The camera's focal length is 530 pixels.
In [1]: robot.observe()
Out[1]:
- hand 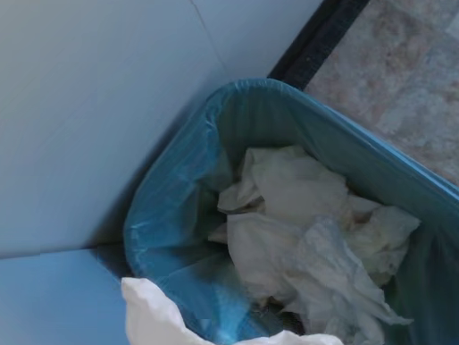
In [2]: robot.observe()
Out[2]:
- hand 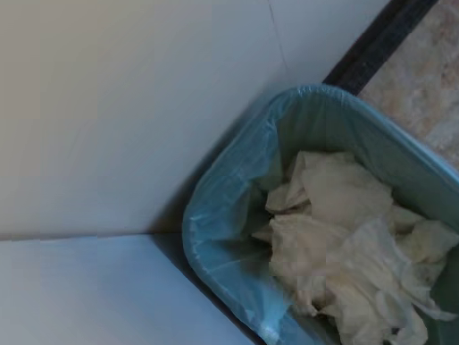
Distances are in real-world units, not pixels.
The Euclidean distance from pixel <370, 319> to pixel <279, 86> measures twenty-six centimetres.
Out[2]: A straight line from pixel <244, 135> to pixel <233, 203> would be eight centimetres long.
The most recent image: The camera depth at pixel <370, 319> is fifty-eight centimetres.
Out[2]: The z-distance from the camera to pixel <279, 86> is fifty-four centimetres.
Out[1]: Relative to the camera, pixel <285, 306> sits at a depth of fifty-seven centimetres.
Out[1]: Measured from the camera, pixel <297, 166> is fifty-five centimetres away.
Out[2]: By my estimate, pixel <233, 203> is fifty-four centimetres from the camera.
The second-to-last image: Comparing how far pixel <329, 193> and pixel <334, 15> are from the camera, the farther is pixel <334, 15>.
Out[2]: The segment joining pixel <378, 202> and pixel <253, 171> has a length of fourteen centimetres.
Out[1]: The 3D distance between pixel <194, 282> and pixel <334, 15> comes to thirty-six centimetres.
